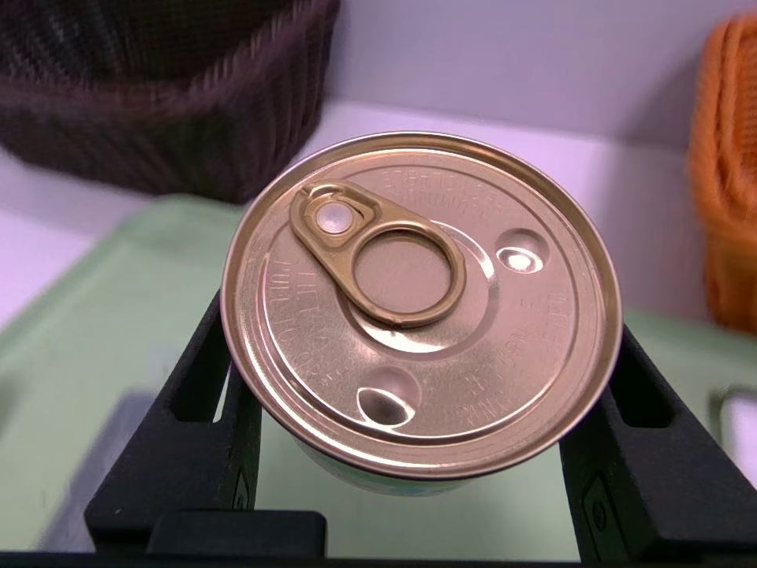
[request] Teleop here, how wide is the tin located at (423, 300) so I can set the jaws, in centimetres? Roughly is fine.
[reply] The tin located at (423, 300): about 7 centimetres.
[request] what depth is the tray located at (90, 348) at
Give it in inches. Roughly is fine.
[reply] Roughly 11 inches.
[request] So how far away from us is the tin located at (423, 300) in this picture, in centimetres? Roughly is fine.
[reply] About 9 centimetres.
